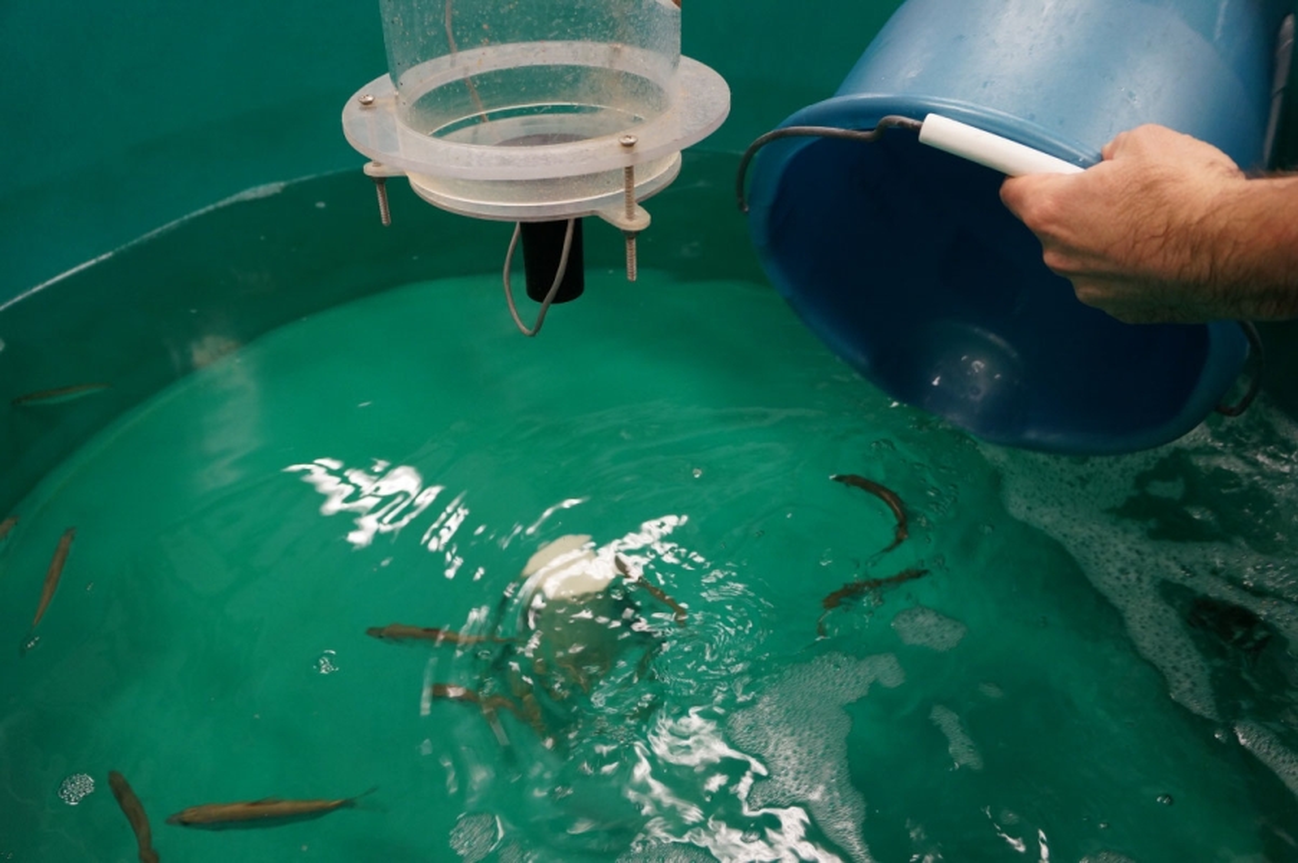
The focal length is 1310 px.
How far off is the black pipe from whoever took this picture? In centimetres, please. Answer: 90.2
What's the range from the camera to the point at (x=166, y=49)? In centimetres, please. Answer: 126.5
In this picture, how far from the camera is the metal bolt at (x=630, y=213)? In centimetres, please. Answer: 80.8
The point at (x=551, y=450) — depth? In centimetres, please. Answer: 116.8
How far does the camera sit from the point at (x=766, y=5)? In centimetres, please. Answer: 132.9
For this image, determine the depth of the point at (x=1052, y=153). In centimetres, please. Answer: 75.7
